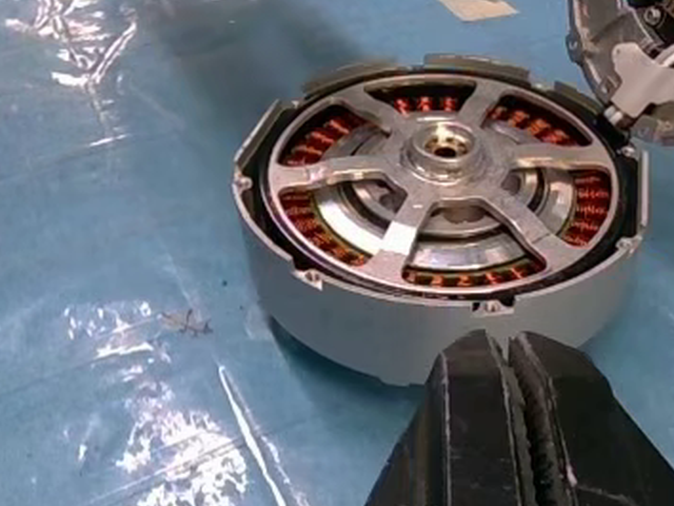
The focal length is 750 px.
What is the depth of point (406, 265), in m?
0.150
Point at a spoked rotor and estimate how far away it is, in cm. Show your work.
Pixel: (435, 179)
Opposite edges: (250, 257), (647, 163)
Apparent size = √((647 − 250)² + (257 − 163)²) = 408 px
True size ≈ 9.1 cm
Depth = focal length × true size ÷ apparent size = 750 × 9.1 ÷ 408 = 16.7 cm
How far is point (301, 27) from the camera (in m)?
0.281
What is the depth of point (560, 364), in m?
0.083
